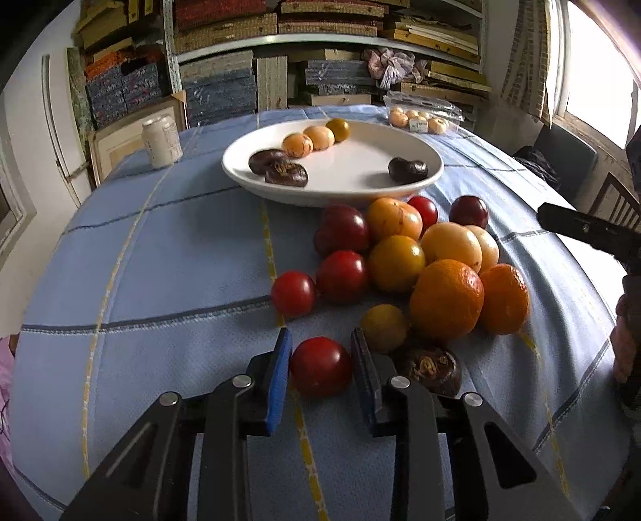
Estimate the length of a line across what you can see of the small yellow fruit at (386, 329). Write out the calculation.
True size ≈ 2.6 cm
Endpoints: (374, 305), (396, 349)
Size in the image = sqrt((396 - 374)^2 + (349 - 305)^2) = 49 px
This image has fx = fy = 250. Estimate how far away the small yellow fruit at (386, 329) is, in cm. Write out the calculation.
Depth = focal length * true size / size in the image = 250 * 2.6 / 49 = 13.3 cm
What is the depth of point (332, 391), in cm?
10.3
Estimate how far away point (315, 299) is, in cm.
14.3
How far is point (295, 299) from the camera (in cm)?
13.5
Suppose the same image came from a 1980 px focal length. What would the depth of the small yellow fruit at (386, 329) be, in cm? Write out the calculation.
Depth = focal length * true size / size in the image = 1980 * 2.6 / 49 = 105.1 cm
